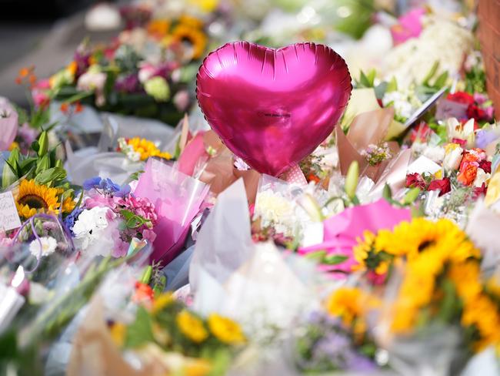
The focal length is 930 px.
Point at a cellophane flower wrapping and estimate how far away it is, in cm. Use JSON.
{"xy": [170, 206], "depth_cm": 177.6}
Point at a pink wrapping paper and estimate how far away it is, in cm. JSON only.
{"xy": [355, 229], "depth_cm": 154.4}
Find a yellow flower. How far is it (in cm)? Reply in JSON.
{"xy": [426, 240], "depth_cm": 143.9}
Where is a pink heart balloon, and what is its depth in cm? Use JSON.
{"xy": [273, 100], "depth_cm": 174.9}
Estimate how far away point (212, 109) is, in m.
1.778
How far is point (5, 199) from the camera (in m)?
1.722
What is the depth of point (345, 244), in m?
1.537
